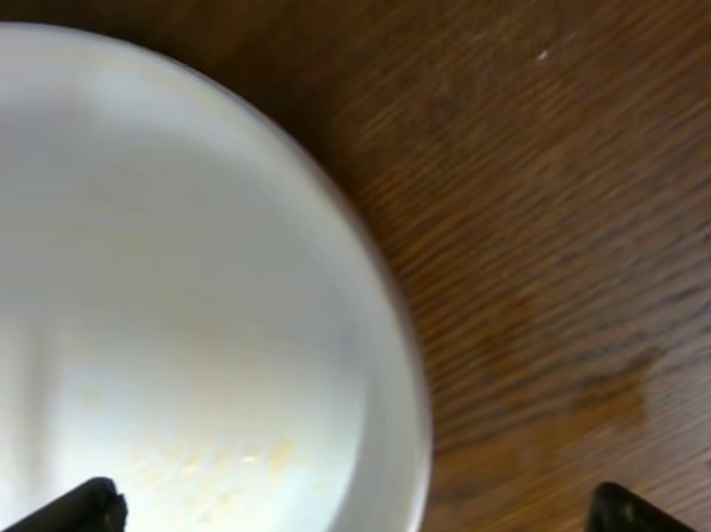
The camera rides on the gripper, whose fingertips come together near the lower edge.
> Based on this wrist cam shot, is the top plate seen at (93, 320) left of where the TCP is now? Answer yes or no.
Yes.
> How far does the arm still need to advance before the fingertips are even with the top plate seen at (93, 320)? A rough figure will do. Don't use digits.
Eight centimetres.
